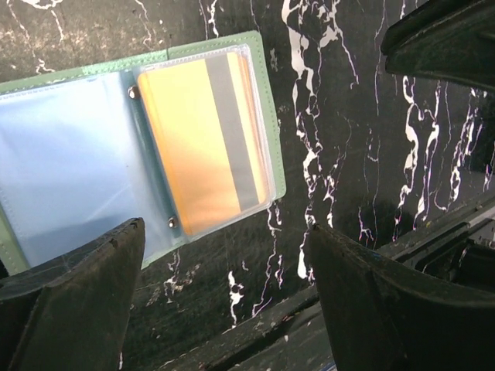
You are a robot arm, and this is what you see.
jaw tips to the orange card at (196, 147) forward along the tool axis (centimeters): 4.5
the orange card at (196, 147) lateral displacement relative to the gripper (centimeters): left by 1.5
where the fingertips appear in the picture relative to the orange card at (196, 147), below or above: below
